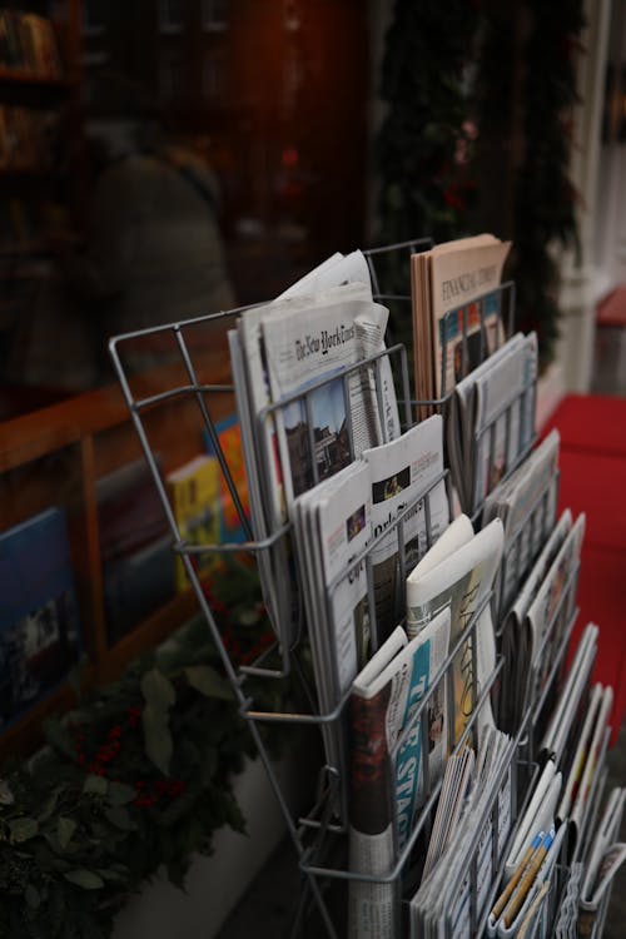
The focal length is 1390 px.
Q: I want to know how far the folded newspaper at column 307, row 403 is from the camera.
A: 118.3 centimetres.
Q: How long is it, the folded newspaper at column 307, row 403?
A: 32.6 centimetres.
